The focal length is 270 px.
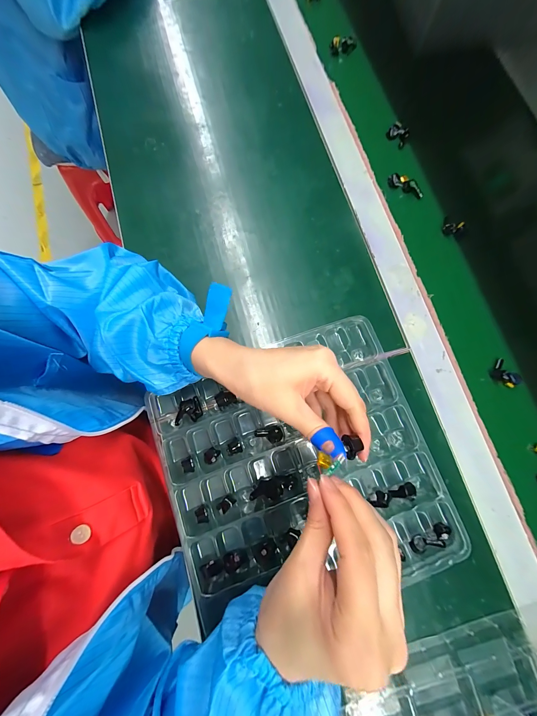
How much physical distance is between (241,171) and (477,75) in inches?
19.77

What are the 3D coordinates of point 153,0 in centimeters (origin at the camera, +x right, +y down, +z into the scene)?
(-18.0, -56.0, 41.8)

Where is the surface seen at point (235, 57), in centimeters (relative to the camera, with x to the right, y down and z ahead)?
(-5.0, -45.1, 40.1)

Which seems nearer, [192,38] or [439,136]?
[192,38]

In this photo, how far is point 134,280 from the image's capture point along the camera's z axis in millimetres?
243

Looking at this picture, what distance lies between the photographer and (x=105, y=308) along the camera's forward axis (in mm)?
228

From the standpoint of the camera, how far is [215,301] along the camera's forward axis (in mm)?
234

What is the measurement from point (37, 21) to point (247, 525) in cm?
75.8

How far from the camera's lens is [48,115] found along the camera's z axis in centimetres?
55.3

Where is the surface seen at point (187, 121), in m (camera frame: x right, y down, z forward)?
(-0.113, -0.330, 0.372)

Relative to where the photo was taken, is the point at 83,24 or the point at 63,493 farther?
the point at 83,24

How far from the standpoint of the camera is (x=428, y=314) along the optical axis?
0.33 meters

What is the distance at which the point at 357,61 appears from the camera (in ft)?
1.45

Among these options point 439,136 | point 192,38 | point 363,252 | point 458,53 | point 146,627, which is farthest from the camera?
point 439,136

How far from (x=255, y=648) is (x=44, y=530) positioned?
0.491ft

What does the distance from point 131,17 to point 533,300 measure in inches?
42.72

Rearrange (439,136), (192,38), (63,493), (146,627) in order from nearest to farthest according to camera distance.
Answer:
(63,493), (146,627), (192,38), (439,136)

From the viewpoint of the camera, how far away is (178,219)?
1.136 feet

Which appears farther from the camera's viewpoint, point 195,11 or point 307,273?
point 195,11

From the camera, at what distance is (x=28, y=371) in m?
0.22

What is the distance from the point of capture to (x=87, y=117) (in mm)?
559

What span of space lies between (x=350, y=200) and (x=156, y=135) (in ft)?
0.93

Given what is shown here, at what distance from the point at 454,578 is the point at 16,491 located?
1.252 ft
